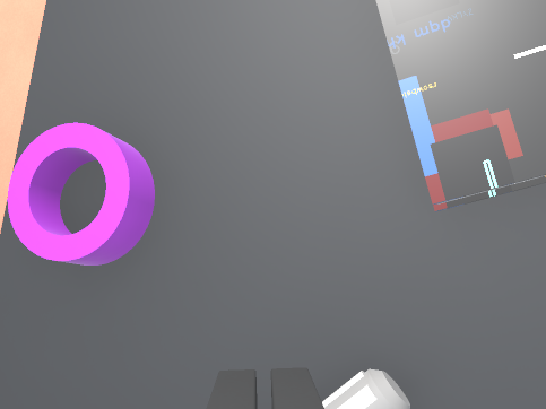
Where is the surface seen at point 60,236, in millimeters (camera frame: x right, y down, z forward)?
(-75, 11, 228)

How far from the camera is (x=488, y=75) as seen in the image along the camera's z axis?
0.20 metres

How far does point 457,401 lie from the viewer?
199 mm

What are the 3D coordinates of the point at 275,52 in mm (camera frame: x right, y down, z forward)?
(1, -55, 237)

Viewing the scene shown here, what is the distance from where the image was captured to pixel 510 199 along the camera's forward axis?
0.20 meters

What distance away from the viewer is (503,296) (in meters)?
0.20

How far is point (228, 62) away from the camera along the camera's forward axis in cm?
24.2

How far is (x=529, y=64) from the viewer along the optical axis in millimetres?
196

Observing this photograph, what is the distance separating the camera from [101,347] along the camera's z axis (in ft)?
0.78

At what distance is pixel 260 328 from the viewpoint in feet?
0.72

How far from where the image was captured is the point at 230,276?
0.746 ft
